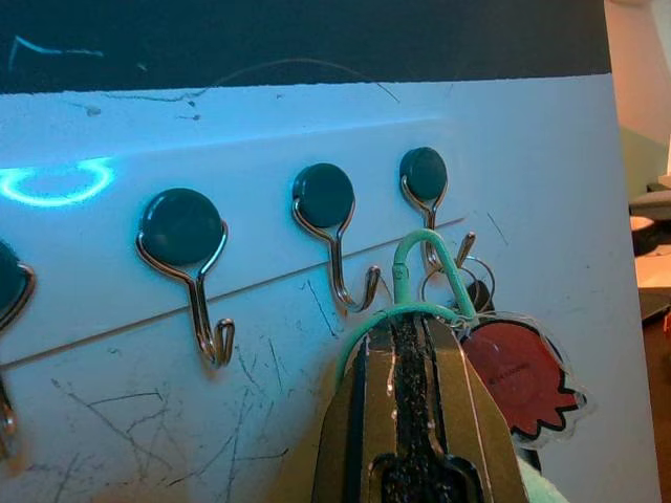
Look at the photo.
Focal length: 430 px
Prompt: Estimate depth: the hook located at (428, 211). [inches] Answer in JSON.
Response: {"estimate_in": 6.1}

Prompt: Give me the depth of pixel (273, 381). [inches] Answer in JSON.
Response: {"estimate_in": 4.7}

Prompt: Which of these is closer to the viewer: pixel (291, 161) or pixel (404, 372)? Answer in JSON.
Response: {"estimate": "pixel (404, 372)"}

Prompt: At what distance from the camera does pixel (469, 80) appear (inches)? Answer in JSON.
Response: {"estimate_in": 6.9}

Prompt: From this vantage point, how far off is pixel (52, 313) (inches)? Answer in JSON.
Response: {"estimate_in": 3.6}

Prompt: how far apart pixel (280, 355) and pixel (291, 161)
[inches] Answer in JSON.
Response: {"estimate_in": 2.2}

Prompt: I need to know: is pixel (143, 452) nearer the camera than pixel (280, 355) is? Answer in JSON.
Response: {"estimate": true}

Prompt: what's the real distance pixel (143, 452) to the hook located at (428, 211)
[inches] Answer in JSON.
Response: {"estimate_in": 4.5}

